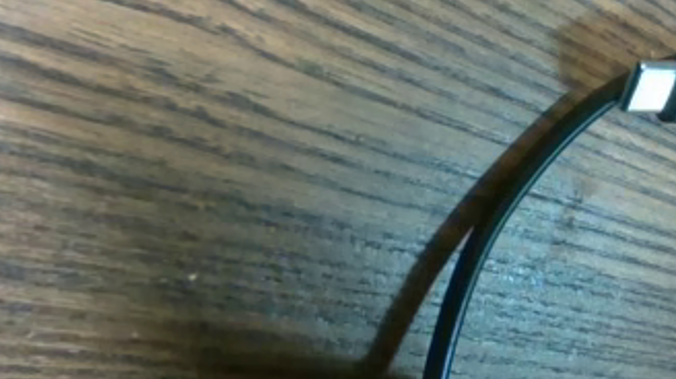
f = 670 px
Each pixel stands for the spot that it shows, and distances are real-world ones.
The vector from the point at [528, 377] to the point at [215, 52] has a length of 7.0 centimetres.
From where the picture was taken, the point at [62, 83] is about 7.0 centimetres away.
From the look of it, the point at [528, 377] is 10.6 centimetres from the camera.
